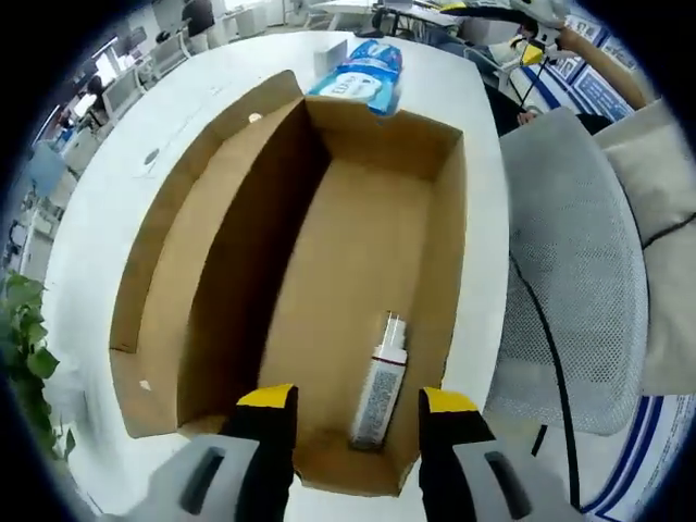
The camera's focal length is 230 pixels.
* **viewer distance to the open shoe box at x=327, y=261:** 215 millimeters
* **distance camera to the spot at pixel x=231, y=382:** 159 millimeters
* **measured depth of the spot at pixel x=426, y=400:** 93 millimeters
